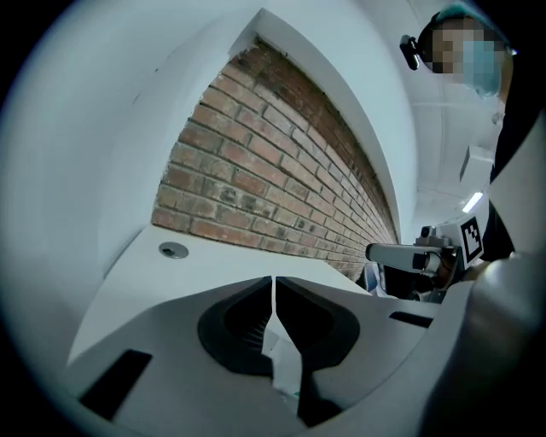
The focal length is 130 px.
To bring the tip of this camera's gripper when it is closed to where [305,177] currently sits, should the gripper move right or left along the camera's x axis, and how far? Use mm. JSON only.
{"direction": "right", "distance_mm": 121}

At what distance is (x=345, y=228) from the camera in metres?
0.789

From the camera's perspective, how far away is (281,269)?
420mm

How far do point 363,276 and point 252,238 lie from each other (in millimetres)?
993

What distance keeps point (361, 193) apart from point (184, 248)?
992mm

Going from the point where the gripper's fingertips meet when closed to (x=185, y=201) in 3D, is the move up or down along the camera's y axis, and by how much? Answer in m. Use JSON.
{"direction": "up", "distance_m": 0.101}

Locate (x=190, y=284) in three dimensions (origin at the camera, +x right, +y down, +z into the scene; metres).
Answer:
(-0.147, 0.118, 0.191)

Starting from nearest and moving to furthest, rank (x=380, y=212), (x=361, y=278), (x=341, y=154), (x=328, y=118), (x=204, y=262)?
(x=204, y=262)
(x=328, y=118)
(x=341, y=154)
(x=361, y=278)
(x=380, y=212)

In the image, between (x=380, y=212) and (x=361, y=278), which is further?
(x=380, y=212)

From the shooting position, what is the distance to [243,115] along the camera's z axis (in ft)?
1.041

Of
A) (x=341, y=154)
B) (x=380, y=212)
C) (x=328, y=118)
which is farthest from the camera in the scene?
(x=380, y=212)

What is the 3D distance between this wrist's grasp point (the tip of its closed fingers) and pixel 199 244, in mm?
307

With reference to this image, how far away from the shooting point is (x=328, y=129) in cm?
48.6

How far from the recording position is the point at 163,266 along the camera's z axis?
0.621ft

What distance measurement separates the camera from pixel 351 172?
0.656 meters

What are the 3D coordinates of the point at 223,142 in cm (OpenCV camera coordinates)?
(-14.1, -21.3, 31.6)

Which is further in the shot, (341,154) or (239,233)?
(341,154)

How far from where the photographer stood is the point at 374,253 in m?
0.145

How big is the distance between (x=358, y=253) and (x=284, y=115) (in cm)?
127.1

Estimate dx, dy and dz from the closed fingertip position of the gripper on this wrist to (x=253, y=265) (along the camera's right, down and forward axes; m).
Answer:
(-0.067, 0.086, 0.257)

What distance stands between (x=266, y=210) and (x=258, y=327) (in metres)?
0.386

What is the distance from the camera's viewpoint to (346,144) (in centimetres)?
57.0

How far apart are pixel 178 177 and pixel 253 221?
0.868 feet

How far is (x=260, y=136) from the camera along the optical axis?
36.2 centimetres

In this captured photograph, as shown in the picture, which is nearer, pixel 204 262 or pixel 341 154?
pixel 204 262

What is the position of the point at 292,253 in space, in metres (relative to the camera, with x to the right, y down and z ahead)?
(0.086, 0.163, 0.585)

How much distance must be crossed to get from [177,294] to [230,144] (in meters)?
0.373
